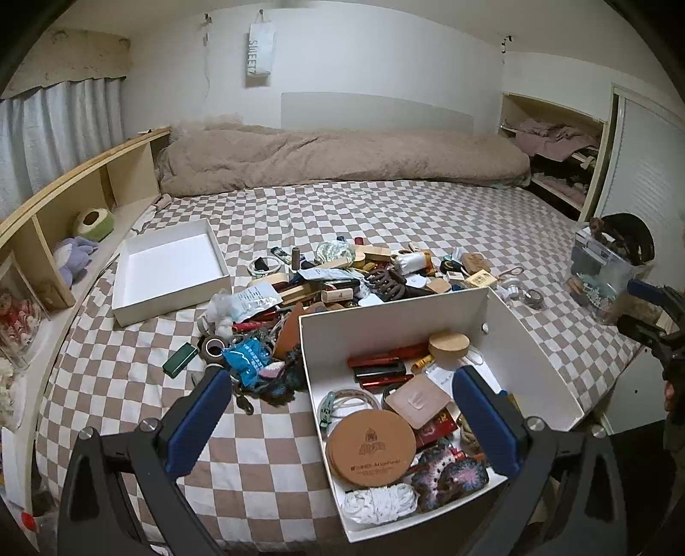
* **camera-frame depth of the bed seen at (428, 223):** 32 inches
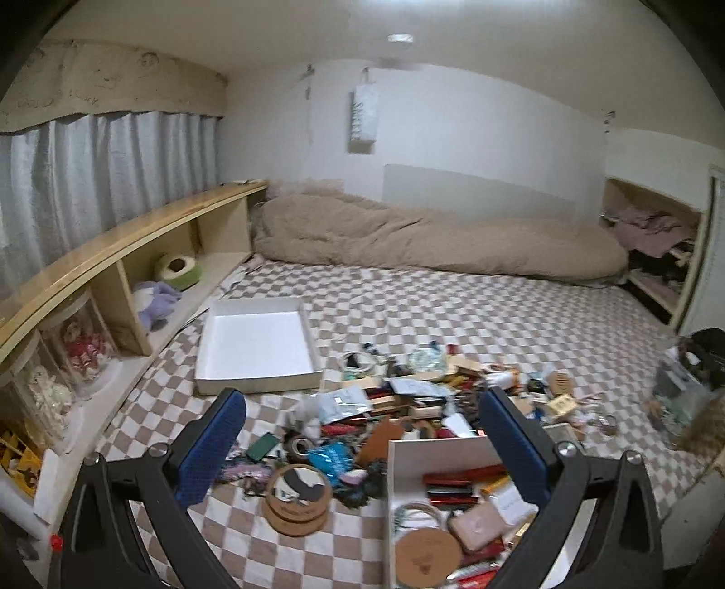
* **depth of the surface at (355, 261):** 44 inches
